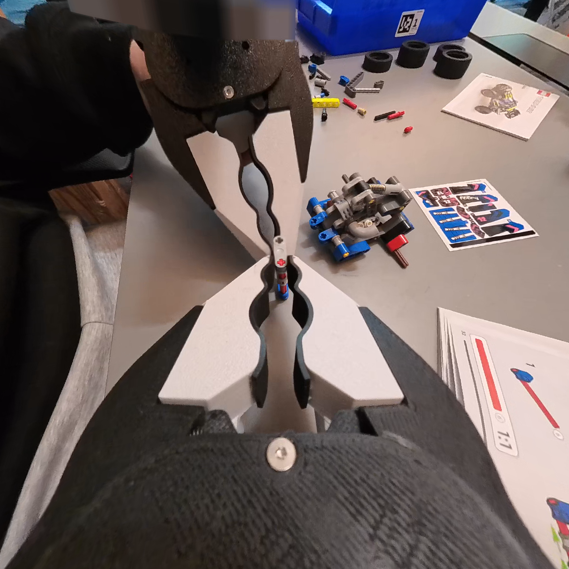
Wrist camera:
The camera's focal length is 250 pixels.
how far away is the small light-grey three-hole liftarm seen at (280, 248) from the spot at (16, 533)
approximately 238 millimeters
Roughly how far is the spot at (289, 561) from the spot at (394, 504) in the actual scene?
approximately 20 millimeters
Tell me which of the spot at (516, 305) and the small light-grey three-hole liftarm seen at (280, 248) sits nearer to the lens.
the small light-grey three-hole liftarm seen at (280, 248)
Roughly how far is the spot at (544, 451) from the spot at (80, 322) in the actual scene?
approximately 327 millimeters
